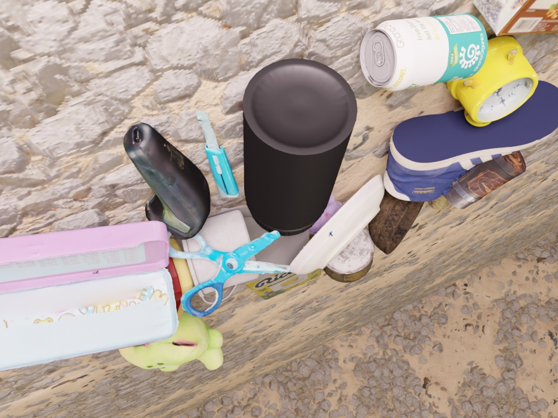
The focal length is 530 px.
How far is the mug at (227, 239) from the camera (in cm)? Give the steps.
Opposite edges: (211, 214), (234, 285)
Real size across the line of sight ~ 8.4 cm
Size in the image = sqrt((234 - 211)**2 + (285 - 214)**2) = 75 px
Depth = focal length * real size / size in the image = 530 * 8.4 / 75 = 59.4 cm
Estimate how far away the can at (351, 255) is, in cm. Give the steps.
Opposite edges: (329, 276), (370, 236)
Real size across the line of sight ~ 9.4 cm
Size in the image = sqrt((370 - 329)**2 + (276 - 236)**2) = 57 px
Depth = focal length * real size / size in the image = 530 * 9.4 / 57 = 87.4 cm
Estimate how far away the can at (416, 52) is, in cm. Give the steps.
Opposite edges: (359, 62), (488, 39)
Real size across the line of sight ~ 10.8 cm
Size in the image = sqrt((488 - 359)**2 + (62 - 39)**2) = 131 px
Depth = focal length * real size / size in the image = 530 * 10.8 / 131 = 43.7 cm
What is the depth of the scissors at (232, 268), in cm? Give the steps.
Opposite edges: (193, 316), (288, 265)
Real size across the line of sight ~ 10.8 cm
Size in the image = sqrt((288 - 193)**2 + (316 - 265)**2) = 108 px
Depth = focal length * real size / size in the image = 530 * 10.8 / 108 = 53.0 cm
